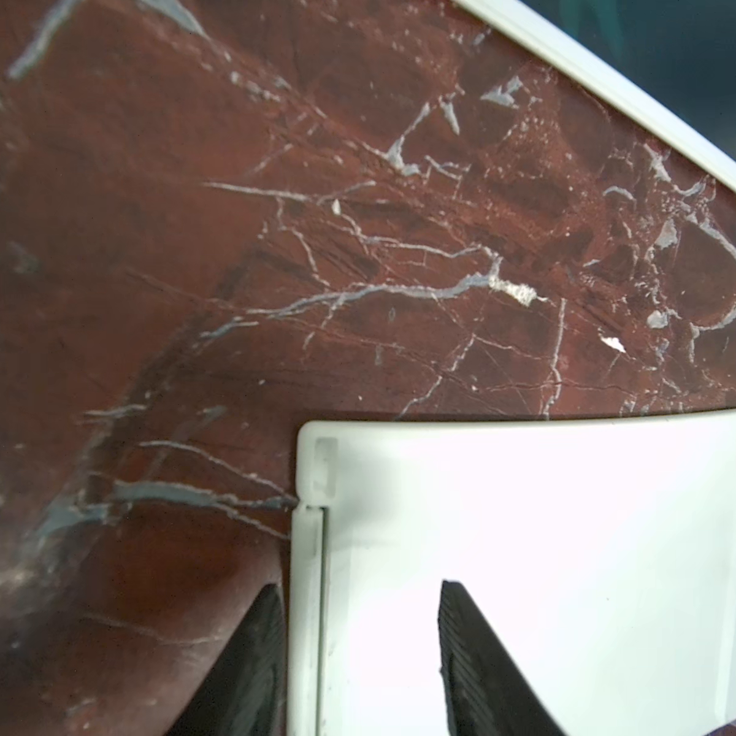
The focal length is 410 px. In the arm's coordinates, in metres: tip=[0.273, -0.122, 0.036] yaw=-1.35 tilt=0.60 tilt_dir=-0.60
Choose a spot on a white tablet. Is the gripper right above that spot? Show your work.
White tablet: at (690, 65)
Going straight down, the gripper lands at: (328, 558)
Error right in the picture ~ 0.143 m
Error up in the picture ~ 0.151 m
Picture right, in the arm's axes = (cos(yaw), sin(yaw)) = (cos(-1.35), sin(-1.35)) = (0.219, -0.976)
Picture up, in the arm's axes = (-sin(yaw), cos(yaw)) = (0.976, 0.219)
Move = error right * picture right + error up * picture up = 0.143 * (0.219, -0.976) + 0.151 * (0.976, 0.219) = (0.179, -0.106) m
New position = tip + move = (0.273, -0.122) + (0.179, -0.106) = (0.452, -0.228) m
Length of the move = sqrt(0.179**2 + (-0.106)**2) = 0.208 m
Lined up (within 0.02 m)? 0.208 >= 0.02, so no
